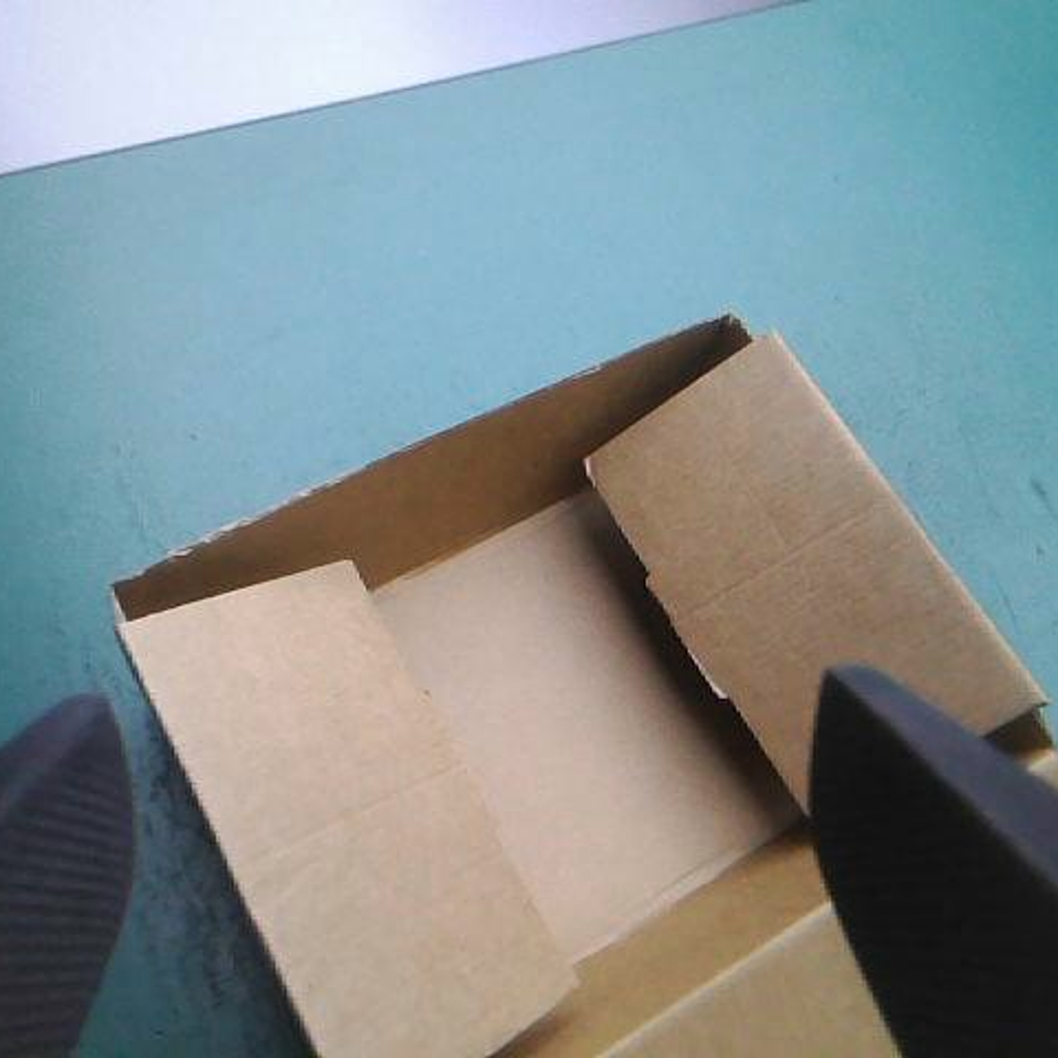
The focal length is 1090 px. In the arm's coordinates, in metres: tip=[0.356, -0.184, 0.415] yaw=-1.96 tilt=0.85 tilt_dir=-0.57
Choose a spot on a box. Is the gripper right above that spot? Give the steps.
Box: pixel (543, 783)
Spot straight below the gripper: (312, 938)
Gap right in the picture ≈ 0.104 m
Gap up in the picture ≈ 0.066 m
Picture right, in the arm's axes = (cos(yaw), sin(yaw)) = (cos(-1.96), sin(-1.96)) = (-0.379, -0.925)
Picture up, in the arm's axes = (-sin(yaw), cos(yaw)) = (0.925, -0.379)
Move = gap right × picture right + gap up × picture up = 0.104 × (-0.379, -0.925) + 0.066 × (0.925, -0.379) = (0.022, -0.121) m
Target = tip + move = (0.356, -0.184) + (0.022, -0.121) = (0.378, -0.305) m
Distance to move = √(0.022² + (-0.121)²) = 0.123 m
Lined up (within 0.02 m)? 0.123 ≥ 0.02, so no
